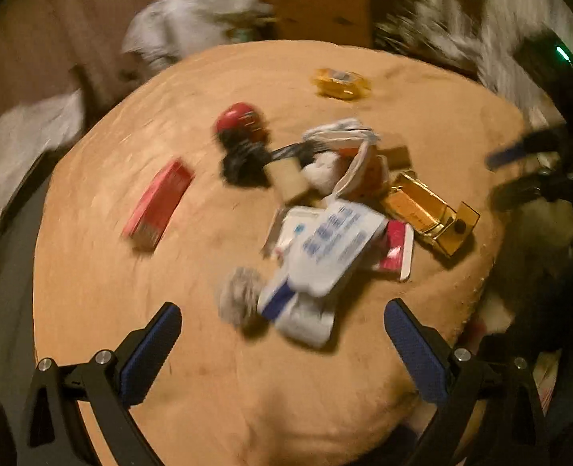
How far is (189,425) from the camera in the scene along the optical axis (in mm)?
150

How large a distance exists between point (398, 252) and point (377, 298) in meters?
0.04

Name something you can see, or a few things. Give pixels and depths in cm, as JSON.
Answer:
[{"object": "grey crumpled wad", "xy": [240, 294], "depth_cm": 17.7}]

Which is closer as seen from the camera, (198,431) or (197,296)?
(198,431)

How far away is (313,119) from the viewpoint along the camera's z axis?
333mm

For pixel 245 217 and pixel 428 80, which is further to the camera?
pixel 428 80

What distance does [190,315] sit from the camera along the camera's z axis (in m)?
0.21

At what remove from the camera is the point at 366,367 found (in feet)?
0.52

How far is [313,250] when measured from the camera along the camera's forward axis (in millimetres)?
153

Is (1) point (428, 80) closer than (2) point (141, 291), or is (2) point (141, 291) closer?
(2) point (141, 291)

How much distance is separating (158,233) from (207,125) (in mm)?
247

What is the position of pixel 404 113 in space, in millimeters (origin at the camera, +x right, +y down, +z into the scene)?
(178, -181, 306)

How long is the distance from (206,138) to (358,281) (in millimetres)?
340

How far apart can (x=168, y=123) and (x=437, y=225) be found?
56.6 cm

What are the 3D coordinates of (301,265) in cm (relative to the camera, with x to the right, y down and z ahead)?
(1.0, 2.0, 15.2)

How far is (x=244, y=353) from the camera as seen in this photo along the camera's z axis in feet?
0.60

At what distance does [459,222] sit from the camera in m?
0.16

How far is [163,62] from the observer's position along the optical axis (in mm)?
1411
